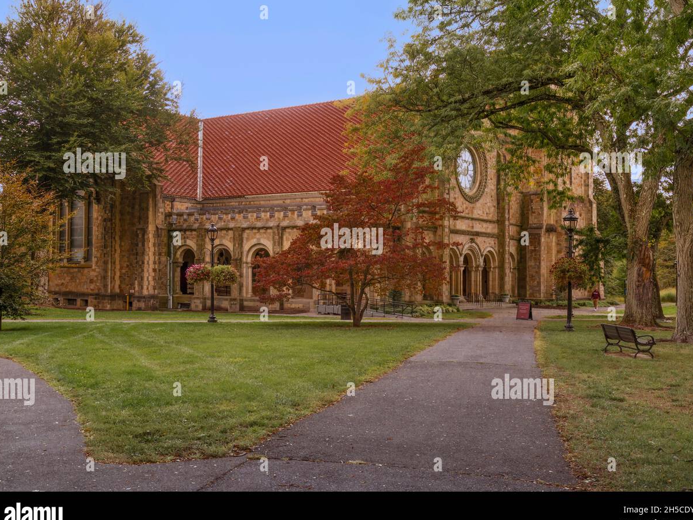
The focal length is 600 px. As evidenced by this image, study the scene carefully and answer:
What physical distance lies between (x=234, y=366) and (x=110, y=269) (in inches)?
966

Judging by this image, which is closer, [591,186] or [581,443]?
[581,443]

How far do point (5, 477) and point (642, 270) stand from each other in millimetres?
20674

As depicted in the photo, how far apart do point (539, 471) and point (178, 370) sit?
24.5 feet

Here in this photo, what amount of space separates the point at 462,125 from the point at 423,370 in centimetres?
1054

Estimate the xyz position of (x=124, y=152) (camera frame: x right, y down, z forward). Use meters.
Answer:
(-10.35, -4.99, 28.19)

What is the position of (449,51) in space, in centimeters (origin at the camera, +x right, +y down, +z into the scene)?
(323, -655, 1895)

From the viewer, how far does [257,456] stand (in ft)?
20.7

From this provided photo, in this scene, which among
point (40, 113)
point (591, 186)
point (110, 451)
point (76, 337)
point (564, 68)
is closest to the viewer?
point (110, 451)

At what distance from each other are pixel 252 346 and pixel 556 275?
12699mm

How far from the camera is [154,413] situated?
7967mm

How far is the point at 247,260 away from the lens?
1291 inches

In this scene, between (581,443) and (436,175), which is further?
(436,175)

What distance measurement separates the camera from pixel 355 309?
22.2 metres

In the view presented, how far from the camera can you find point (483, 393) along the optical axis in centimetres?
963

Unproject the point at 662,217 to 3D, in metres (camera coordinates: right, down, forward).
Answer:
(13.87, -1.88, 26.32)

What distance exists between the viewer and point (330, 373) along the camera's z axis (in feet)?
36.4

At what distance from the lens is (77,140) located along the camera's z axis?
26784 millimetres

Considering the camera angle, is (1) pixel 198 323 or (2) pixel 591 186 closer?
(1) pixel 198 323

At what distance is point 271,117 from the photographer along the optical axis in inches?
1698

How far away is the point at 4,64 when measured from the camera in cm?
2867

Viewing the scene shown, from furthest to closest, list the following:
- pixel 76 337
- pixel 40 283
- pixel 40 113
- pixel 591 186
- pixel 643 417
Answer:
1. pixel 591 186
2. pixel 40 113
3. pixel 40 283
4. pixel 76 337
5. pixel 643 417

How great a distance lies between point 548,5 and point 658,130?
347 cm
